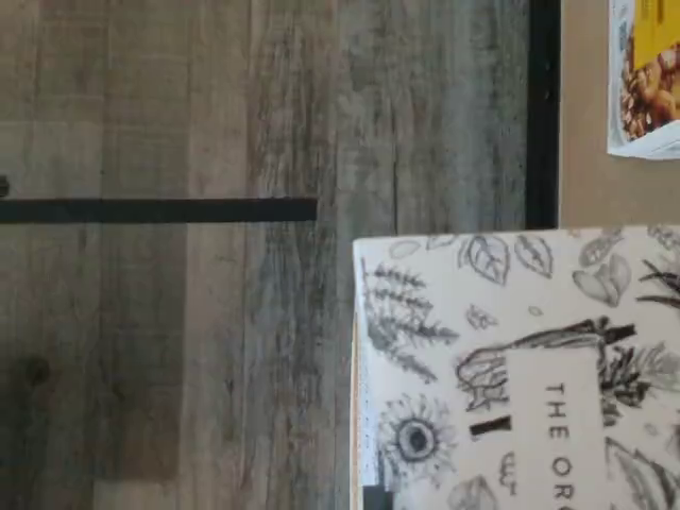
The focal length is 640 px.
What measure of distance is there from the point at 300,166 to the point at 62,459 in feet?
0.95

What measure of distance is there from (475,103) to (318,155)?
0.14 meters

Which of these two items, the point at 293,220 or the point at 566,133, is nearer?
the point at 566,133

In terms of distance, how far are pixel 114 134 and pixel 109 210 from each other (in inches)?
2.39

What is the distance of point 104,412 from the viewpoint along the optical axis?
19.43 inches

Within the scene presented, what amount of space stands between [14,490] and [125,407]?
10.3 centimetres

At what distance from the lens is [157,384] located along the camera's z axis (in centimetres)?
49.7

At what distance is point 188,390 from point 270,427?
0.07 meters

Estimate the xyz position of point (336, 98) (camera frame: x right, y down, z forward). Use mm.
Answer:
(-10, -136, 516)

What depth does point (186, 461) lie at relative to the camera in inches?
19.45

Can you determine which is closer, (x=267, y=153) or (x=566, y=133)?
(x=566, y=133)

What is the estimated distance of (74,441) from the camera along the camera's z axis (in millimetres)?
491

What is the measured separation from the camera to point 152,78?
20.13 inches

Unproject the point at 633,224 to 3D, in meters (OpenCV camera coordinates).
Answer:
(0.196, -0.029, 0.445)

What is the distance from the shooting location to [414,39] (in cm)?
52.2

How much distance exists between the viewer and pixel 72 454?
49.1 cm

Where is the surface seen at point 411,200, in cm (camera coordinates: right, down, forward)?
(5.0, -5.3, 51.4)

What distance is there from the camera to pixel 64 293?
0.50m

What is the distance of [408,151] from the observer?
51.7cm

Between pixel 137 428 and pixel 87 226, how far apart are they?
0.16 meters
